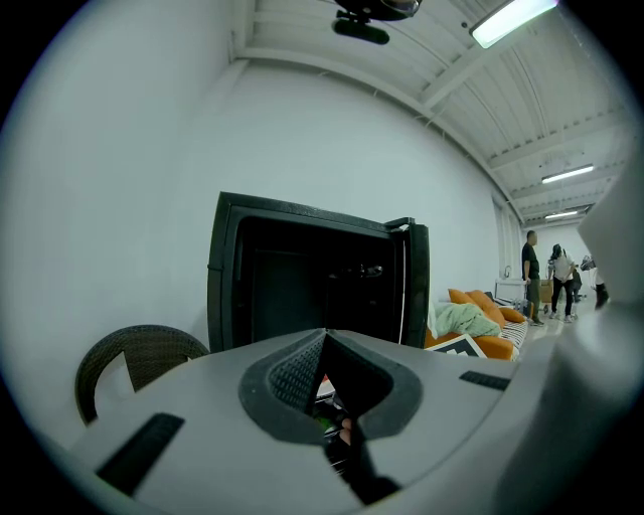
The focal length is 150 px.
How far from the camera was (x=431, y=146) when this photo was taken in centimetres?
128.2

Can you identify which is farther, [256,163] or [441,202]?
[441,202]

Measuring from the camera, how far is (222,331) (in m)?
0.18

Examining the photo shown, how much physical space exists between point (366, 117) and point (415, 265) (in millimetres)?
1426

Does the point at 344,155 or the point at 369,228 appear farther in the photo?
the point at 344,155

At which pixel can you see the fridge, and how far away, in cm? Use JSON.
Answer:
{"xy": [302, 282], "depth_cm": 54.3}

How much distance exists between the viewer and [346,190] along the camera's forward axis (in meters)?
0.90

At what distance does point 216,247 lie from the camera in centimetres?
18.4

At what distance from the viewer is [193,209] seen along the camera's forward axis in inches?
24.82

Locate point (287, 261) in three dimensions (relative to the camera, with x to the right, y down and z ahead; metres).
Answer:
(-0.134, 0.021, 0.528)

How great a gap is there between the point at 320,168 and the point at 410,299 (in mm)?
866

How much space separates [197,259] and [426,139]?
7.535 feet

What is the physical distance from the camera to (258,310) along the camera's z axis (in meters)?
0.48

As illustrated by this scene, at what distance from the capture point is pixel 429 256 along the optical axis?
0.29m

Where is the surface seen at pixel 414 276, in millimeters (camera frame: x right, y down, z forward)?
(187, 45, 292)

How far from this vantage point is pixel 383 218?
0.97 meters

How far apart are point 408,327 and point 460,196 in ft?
6.49

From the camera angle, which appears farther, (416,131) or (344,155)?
(416,131)
